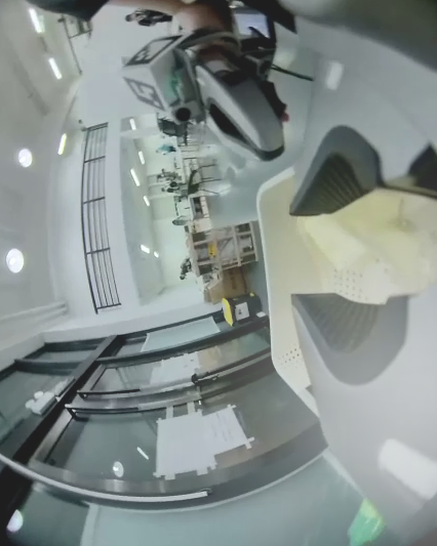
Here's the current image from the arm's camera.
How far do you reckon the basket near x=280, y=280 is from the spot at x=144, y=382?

1.84 metres

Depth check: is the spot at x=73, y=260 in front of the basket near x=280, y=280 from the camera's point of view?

No

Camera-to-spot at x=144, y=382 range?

1.38 metres

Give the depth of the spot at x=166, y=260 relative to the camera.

5.02 metres

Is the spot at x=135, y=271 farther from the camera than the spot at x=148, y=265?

No

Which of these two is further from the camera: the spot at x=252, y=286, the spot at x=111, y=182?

The spot at x=111, y=182

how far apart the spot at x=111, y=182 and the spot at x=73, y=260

2.52 metres

